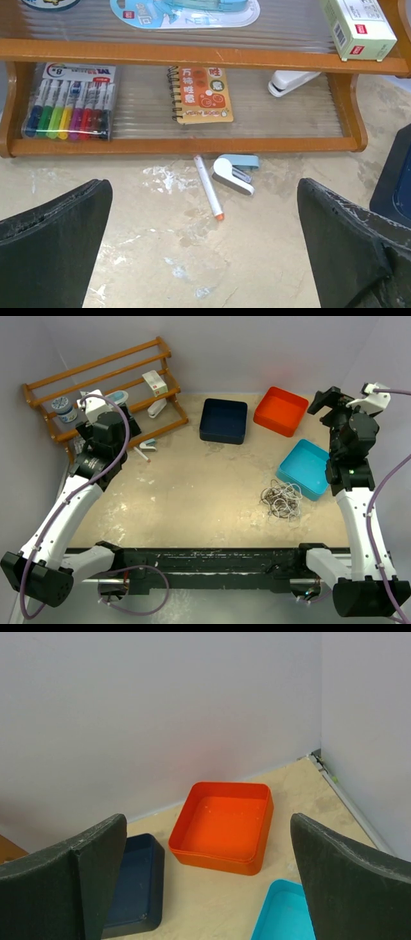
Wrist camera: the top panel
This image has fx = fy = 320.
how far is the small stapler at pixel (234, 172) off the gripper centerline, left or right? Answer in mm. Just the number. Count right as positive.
28
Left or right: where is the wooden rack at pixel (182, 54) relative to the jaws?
left
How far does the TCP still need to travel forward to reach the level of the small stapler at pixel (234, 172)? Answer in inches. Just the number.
6.8
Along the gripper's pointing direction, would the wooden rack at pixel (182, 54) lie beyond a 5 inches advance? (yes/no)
yes
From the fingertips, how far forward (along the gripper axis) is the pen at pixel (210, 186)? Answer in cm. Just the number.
15.7
